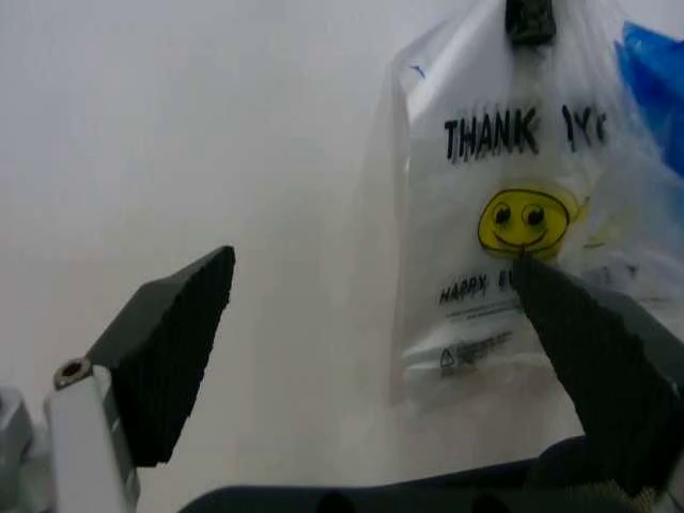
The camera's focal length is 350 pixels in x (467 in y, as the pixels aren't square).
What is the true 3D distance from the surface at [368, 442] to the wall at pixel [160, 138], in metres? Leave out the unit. 0.408
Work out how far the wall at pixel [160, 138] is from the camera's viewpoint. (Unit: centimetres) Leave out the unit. 37.8
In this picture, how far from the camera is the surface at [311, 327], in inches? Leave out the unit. 18.0
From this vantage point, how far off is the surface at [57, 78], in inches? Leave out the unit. 13.9
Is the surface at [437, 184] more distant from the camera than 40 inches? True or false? False.
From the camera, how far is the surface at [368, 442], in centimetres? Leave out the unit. 51.4
